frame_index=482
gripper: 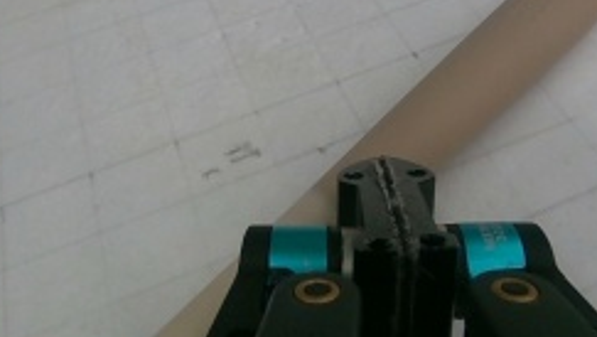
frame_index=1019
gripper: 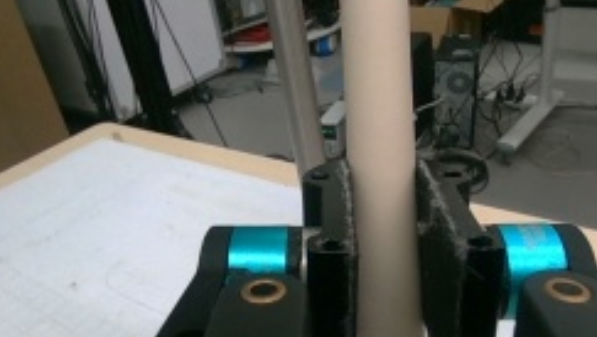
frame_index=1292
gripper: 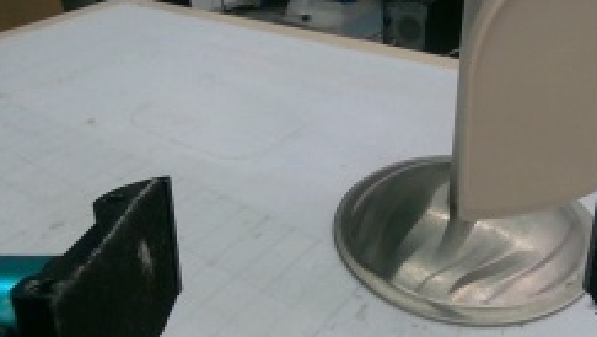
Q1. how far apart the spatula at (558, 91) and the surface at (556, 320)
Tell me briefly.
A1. About 0.104 m.

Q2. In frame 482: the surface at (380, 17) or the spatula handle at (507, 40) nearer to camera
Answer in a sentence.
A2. The spatula handle at (507, 40) sits closer.

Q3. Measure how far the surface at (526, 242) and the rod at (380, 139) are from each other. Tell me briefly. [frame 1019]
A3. roughly 0.034 m

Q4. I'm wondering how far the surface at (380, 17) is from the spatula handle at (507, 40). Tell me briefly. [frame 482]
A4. About 0.041 m, straight-line.

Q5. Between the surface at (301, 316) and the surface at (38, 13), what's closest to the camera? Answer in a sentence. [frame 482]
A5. The surface at (301, 316) is closest.

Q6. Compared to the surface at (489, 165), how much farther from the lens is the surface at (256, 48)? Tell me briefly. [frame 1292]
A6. 0.358 m, approximately.

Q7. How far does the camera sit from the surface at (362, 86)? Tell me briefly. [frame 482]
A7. Looks like 0.146 m.

